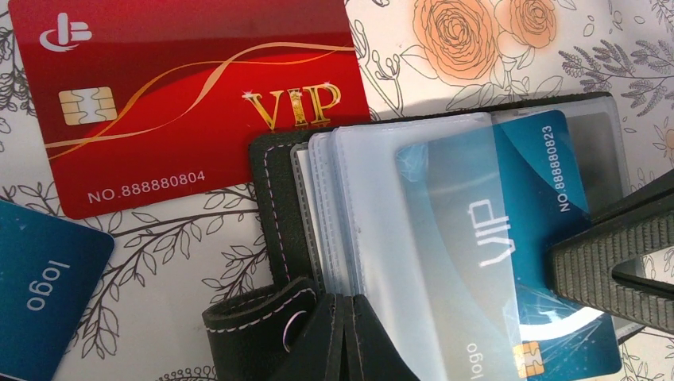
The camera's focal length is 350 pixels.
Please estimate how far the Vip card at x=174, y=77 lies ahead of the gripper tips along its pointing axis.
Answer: 22mm
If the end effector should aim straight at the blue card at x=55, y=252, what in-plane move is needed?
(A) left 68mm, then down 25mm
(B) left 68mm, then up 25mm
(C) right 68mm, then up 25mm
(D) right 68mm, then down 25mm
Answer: (B) left 68mm, then up 25mm
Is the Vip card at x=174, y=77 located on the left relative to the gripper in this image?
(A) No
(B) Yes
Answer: (B) Yes
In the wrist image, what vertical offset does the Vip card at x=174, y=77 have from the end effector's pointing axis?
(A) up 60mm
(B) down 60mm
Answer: (A) up 60mm
